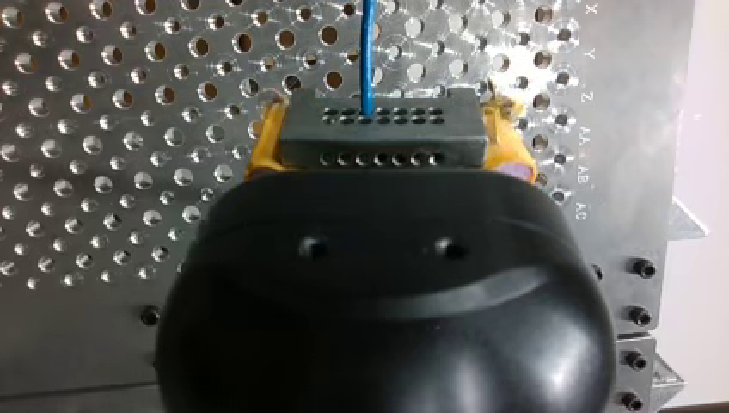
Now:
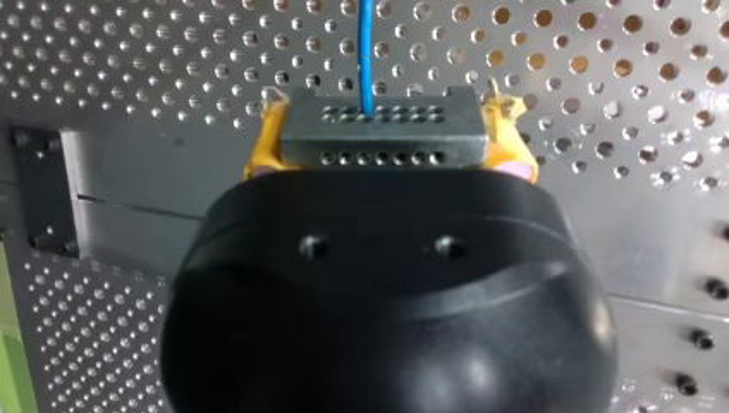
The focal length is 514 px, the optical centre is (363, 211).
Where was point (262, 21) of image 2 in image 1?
out of view
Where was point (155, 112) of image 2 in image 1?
out of view
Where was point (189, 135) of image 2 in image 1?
out of view
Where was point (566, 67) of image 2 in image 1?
out of view
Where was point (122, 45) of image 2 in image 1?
out of view
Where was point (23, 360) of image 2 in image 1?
out of view
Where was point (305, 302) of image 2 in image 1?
on the gripper
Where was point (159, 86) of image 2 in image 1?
out of view
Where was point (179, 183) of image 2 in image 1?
out of view
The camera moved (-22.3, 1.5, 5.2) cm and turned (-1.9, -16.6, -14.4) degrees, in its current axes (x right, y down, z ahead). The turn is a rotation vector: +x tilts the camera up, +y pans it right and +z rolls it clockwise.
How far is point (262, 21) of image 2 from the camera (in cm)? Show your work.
Match in image 1: out of view, so can't triangulate
Depth ≈ 29.5 cm
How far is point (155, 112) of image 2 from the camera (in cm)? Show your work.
Match in image 1: out of view, so can't triangulate
Depth ≈ 34.0 cm
